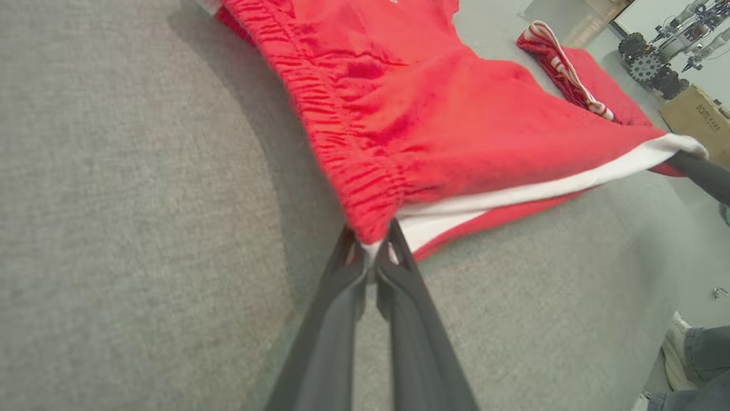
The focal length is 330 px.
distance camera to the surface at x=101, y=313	4in
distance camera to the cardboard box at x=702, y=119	73in
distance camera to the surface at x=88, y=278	4in
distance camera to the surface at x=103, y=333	4in
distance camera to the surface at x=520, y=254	8in
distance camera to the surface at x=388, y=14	9in
